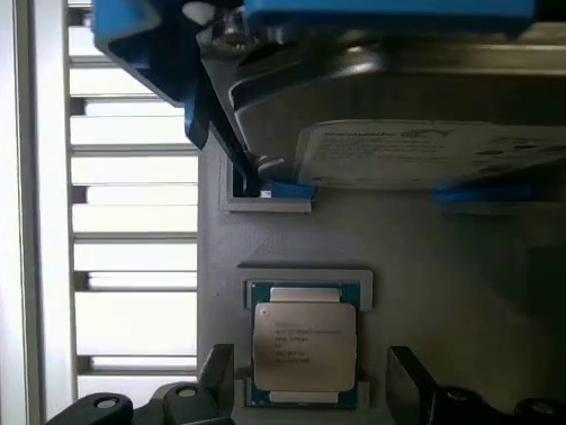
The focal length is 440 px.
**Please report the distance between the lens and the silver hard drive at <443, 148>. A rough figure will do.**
9 cm.

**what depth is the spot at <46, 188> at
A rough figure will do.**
20 cm.

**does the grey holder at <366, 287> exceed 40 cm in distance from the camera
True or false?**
False.

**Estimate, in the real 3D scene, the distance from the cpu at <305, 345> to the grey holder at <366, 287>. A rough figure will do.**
3 cm.

